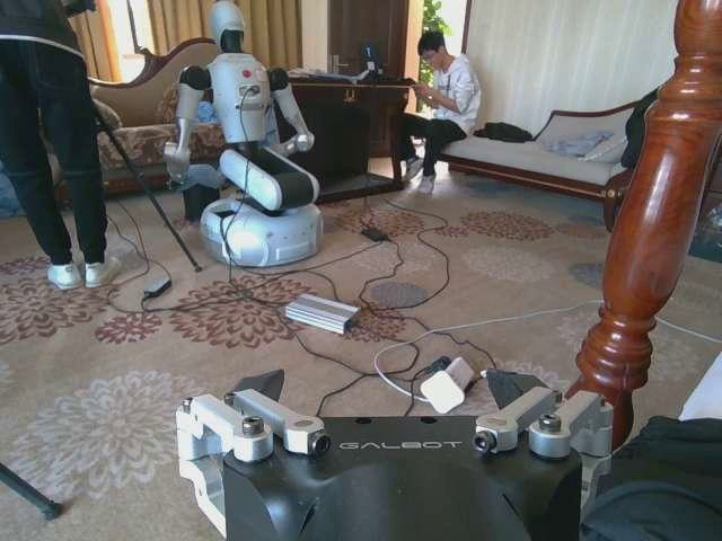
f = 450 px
Measured side to side, is the white plug block at (445, 388) larger than 0.06 metres?
[A] No
[B] Yes
[B] Yes
Which one is closer up, the white plug block at (445, 388) or the black cloth at (440, 132)?
[A] the black cloth
[B] the white plug block
[B] the white plug block
